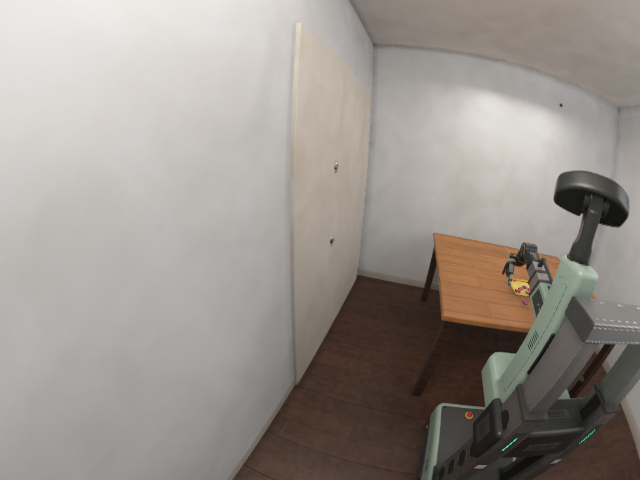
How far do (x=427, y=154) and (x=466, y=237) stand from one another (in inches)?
36.55

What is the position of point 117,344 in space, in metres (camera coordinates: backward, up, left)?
(-0.363, -0.212, 0.412)

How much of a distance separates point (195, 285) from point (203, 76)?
515 mm

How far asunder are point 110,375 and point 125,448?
0.780 feet

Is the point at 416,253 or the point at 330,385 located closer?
the point at 330,385

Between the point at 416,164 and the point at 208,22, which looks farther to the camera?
the point at 416,164

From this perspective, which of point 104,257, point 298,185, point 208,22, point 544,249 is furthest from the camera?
point 544,249

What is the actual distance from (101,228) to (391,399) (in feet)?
5.54

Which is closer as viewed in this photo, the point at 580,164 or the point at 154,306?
the point at 154,306

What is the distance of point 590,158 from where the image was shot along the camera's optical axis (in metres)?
1.41

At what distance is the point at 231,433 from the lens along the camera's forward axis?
79.3cm

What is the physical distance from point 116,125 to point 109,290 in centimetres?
30.1

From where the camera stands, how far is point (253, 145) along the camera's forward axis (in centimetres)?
70.7

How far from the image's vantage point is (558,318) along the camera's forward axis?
0.38 metres

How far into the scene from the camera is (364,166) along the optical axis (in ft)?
7.15

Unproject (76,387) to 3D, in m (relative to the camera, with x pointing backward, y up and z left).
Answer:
(-0.254, -0.280, 0.462)

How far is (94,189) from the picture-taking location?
29.8cm

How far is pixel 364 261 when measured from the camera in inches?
110.14

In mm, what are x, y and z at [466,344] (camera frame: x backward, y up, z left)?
(-1765, -890, -1248)

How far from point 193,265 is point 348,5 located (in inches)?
71.34

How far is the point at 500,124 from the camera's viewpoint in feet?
5.83

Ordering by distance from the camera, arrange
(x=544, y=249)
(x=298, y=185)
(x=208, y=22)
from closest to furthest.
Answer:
(x=208, y=22) → (x=298, y=185) → (x=544, y=249)

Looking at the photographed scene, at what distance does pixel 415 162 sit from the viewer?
7.339 feet
